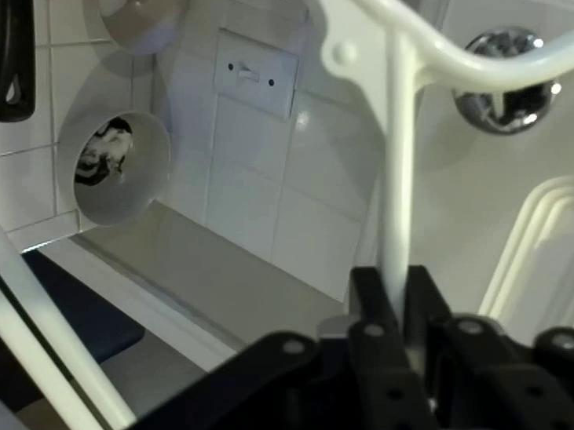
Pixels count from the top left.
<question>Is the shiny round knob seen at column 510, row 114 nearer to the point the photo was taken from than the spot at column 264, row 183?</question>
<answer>Yes</answer>
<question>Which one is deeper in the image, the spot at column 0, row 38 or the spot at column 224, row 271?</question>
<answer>spot at column 224, row 271</answer>
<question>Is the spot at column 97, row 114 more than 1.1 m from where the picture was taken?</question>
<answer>No</answer>
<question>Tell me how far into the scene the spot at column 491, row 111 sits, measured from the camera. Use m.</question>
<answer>0.175</answer>
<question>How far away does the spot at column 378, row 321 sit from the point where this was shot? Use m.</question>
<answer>0.131</answer>
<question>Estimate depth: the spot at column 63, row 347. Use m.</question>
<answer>0.183</answer>
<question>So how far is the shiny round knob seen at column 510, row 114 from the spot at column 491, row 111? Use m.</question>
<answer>0.006</answer>
